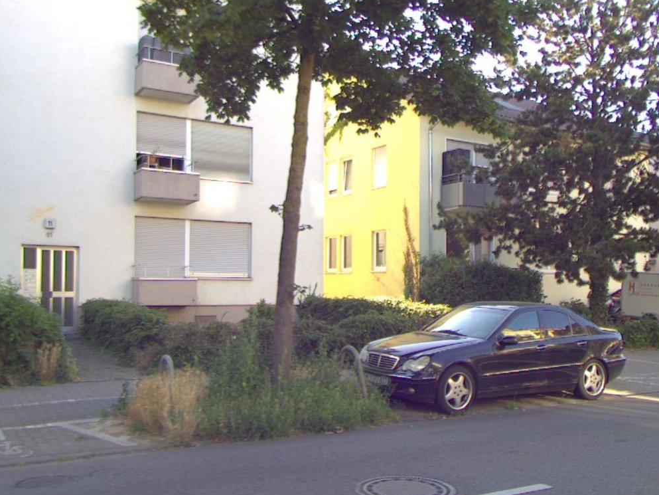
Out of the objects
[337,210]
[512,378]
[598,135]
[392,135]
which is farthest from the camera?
[337,210]

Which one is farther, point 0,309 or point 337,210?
point 337,210

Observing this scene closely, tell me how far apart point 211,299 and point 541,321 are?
11629 millimetres

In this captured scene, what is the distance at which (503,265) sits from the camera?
2139 cm

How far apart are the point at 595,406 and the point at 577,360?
107cm

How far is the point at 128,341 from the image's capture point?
12118mm

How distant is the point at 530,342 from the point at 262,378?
13.1ft

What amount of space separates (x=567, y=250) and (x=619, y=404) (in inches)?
416

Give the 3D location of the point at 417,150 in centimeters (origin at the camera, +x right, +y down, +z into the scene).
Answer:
(313, -332, 2359)

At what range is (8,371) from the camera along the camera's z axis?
969 cm

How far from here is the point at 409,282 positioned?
23545 millimetres

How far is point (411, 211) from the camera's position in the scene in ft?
77.4

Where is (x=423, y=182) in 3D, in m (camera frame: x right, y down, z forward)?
(3.40, -2.23, 23.68)

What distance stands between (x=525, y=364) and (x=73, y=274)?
41.0ft

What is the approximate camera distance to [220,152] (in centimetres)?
1957

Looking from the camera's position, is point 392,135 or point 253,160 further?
point 392,135

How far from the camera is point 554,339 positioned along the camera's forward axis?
9.43 meters

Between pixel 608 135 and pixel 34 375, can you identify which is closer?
pixel 34 375

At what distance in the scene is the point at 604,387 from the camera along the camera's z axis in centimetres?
1061

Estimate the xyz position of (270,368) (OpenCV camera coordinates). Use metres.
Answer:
(-0.73, 1.45, 8.06)

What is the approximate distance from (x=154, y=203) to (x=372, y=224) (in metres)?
9.78

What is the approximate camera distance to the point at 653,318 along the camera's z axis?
18214mm

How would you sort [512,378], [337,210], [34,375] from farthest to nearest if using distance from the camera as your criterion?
[337,210], [34,375], [512,378]
